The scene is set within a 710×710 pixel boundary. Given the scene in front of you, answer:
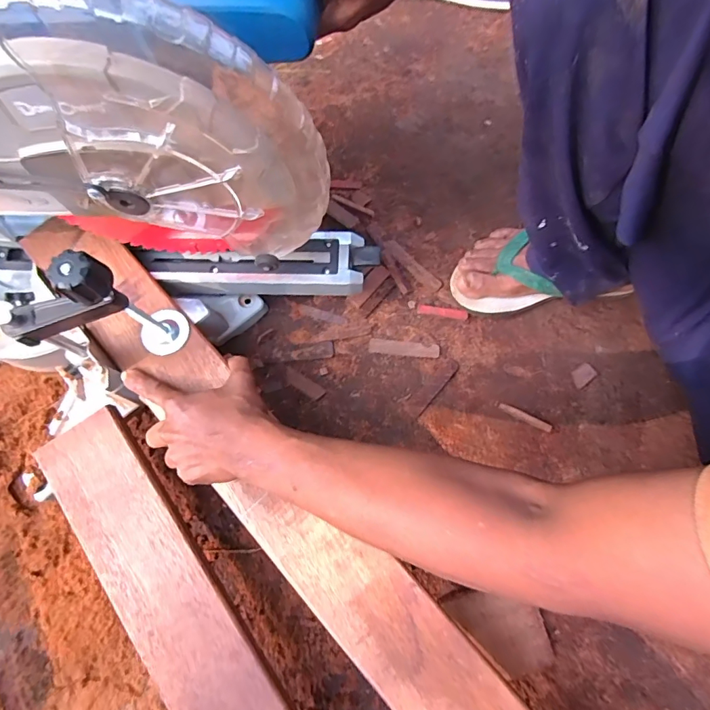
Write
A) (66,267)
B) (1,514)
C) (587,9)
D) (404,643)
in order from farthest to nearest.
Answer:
1. (1,514)
2. (404,643)
3. (66,267)
4. (587,9)

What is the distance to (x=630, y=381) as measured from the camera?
54.2cm

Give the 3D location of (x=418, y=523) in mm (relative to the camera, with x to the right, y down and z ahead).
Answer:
(40, 108, 284)

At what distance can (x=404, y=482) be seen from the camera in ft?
0.996

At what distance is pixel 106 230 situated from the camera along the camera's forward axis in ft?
1.544

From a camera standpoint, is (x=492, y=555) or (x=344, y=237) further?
(x=344, y=237)

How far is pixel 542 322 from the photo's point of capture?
22.54 inches

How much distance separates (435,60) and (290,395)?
0.548 metres

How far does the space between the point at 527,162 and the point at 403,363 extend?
0.295 meters

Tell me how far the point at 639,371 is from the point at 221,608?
0.539 meters

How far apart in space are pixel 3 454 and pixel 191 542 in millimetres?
277

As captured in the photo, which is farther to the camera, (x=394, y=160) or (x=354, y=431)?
(x=394, y=160)

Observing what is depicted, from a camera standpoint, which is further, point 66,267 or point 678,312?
point 678,312

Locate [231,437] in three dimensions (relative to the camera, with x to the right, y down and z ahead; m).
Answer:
(-0.107, 0.072, 0.384)

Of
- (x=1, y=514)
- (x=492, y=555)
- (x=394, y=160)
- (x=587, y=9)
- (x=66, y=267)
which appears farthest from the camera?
(x=394, y=160)

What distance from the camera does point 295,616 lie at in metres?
0.490

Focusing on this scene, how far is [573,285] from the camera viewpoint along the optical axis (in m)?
0.492

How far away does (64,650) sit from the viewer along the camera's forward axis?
1.558 feet

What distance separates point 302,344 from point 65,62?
1.183ft

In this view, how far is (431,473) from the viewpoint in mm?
305

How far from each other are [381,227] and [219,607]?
1.596 feet

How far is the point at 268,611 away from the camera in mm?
491

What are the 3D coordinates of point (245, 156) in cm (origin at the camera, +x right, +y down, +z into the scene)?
(-8.0, -14.6, 32.5)
